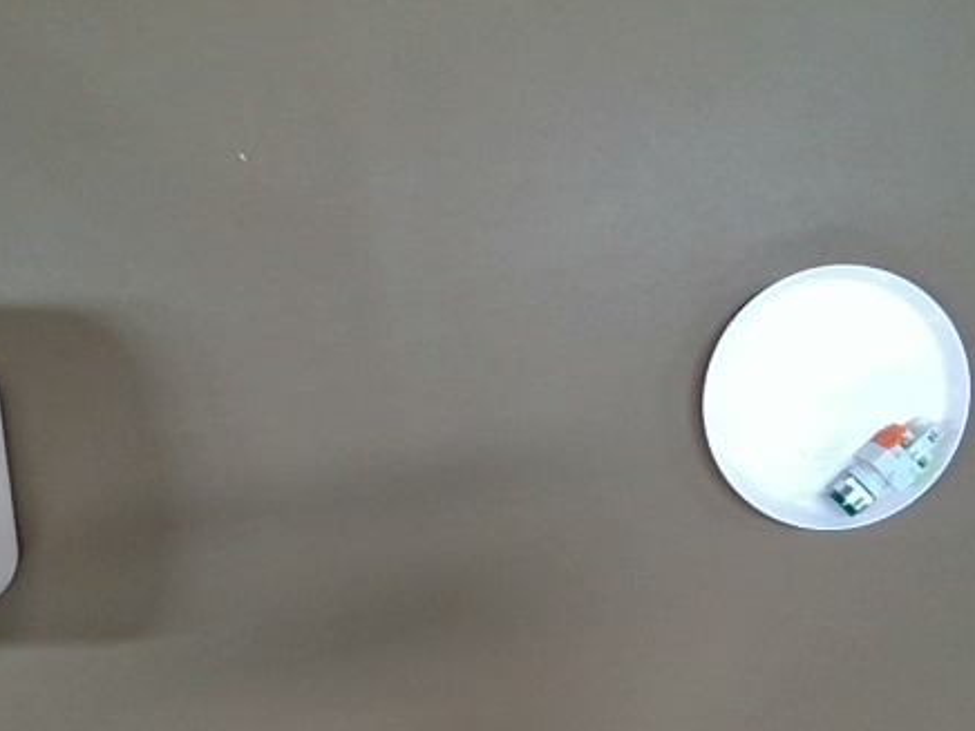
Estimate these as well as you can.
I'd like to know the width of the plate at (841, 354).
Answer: 18.6 centimeters wide.
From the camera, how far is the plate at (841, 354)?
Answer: About 60.6 centimeters.
